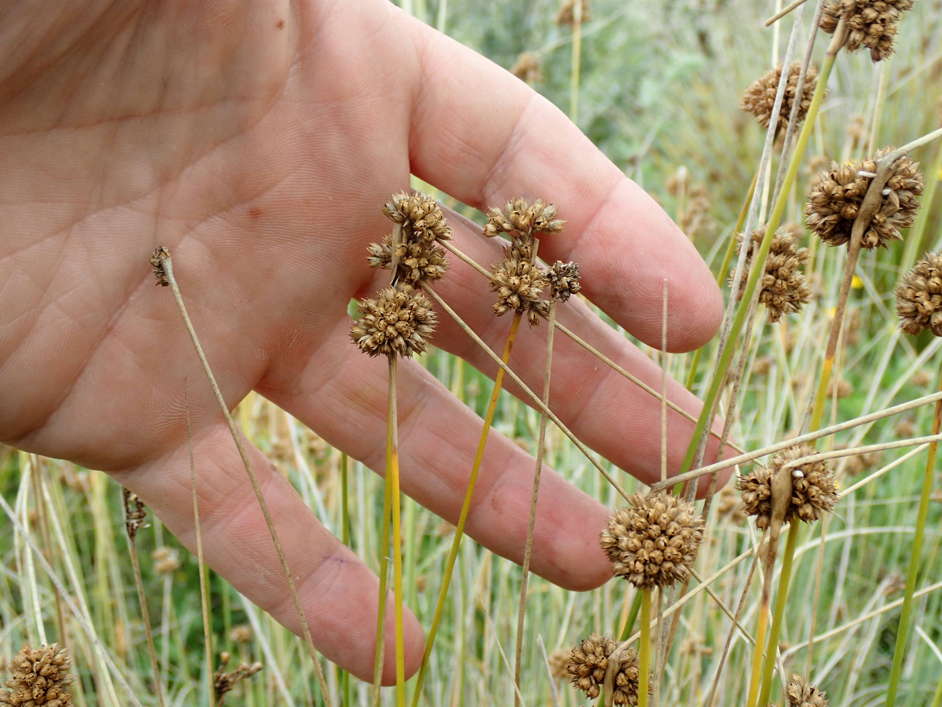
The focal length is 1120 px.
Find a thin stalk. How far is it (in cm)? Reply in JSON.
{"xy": [764, 246], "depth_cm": 18.6}
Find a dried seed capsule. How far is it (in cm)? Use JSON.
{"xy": [851, 195], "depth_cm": 18.1}
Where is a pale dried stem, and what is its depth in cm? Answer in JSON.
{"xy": [591, 348], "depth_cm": 20.3}
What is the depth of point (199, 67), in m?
0.227
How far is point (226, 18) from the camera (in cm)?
22.3
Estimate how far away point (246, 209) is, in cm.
23.9
